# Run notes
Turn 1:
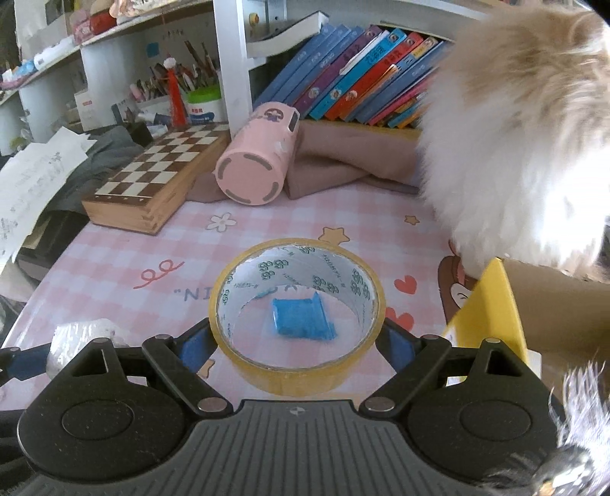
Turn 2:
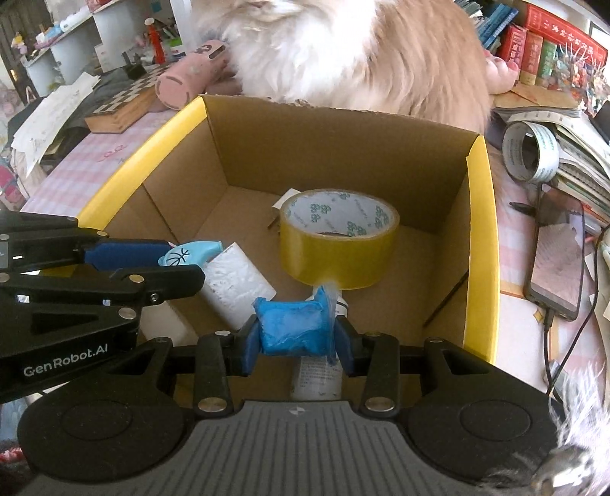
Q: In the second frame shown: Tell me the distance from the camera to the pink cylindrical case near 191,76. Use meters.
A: about 0.402 meters
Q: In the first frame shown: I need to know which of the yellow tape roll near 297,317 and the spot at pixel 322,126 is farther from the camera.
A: the spot at pixel 322,126
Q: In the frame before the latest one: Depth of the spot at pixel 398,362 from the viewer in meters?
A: about 0.099 meters
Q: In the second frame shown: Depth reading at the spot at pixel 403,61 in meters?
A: about 0.202 meters
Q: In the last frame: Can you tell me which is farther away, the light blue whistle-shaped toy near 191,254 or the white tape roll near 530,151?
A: the white tape roll
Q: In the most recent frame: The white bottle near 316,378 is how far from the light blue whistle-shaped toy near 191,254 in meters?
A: about 0.104 meters
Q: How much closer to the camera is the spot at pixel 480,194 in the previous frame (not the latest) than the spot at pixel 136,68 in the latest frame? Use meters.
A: 0.405 meters
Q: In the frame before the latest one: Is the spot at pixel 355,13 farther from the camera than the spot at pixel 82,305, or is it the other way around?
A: the spot at pixel 355,13
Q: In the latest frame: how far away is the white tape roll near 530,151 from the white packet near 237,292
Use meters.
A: about 0.395 meters
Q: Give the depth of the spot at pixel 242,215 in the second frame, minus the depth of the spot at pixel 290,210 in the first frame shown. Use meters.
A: -0.075 meters
